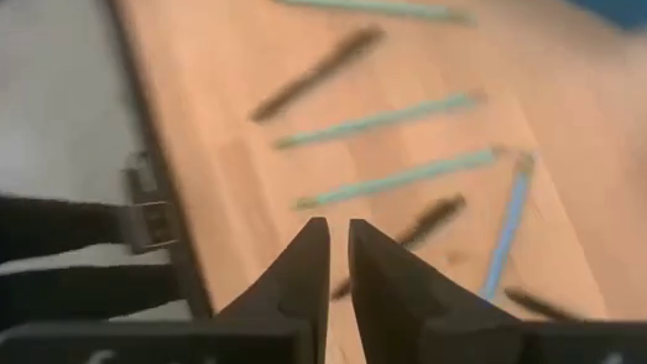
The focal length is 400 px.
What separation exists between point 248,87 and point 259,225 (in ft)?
0.451

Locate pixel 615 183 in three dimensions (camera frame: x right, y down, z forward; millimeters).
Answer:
(214, 1, 300)

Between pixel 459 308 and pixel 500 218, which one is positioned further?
pixel 500 218

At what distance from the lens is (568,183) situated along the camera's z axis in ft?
1.017

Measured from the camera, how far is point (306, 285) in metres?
0.068

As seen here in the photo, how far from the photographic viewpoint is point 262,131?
38.8 centimetres

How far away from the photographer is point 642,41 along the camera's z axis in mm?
292

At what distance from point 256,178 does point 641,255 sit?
31.5cm

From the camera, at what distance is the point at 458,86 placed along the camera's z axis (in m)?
0.332

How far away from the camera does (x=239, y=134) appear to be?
396 mm

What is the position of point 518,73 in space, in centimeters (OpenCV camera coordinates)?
(15.3, -8.5, 31.7)

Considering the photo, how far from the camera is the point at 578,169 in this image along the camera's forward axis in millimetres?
308

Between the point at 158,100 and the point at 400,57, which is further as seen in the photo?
the point at 158,100

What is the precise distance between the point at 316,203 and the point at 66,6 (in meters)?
1.473

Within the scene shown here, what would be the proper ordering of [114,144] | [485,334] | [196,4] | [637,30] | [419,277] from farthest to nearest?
[114,144], [196,4], [637,30], [419,277], [485,334]

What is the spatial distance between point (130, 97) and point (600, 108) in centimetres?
43.9

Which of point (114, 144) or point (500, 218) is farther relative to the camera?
point (114, 144)

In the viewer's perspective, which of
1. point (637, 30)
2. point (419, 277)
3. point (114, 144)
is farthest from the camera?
point (114, 144)

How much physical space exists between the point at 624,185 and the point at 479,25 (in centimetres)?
16.1

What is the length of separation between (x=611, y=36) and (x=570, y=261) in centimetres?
16.9

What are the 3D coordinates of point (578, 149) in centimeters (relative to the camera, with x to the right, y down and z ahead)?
(19.1, -2.5, 30.7)

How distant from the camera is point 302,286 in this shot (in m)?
0.068

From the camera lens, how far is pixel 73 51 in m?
1.339
